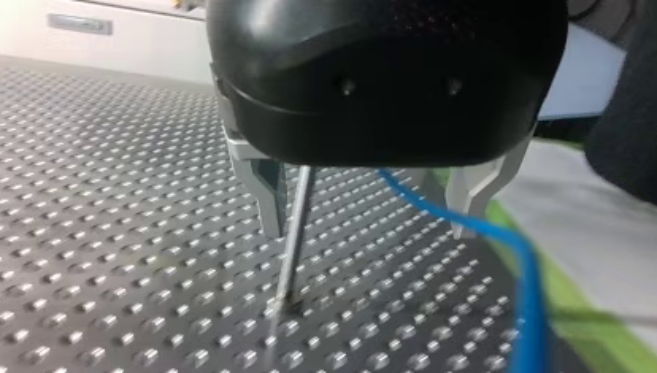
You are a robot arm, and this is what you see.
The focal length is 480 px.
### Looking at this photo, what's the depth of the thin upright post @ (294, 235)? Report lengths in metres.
0.225 m.

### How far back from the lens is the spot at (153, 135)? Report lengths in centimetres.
42.6 cm.

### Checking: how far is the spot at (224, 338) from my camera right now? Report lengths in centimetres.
21.3 cm.

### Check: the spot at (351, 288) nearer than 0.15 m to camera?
No.

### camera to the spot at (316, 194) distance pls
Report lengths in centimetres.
37.4 cm.

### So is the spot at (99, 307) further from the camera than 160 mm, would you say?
Yes.

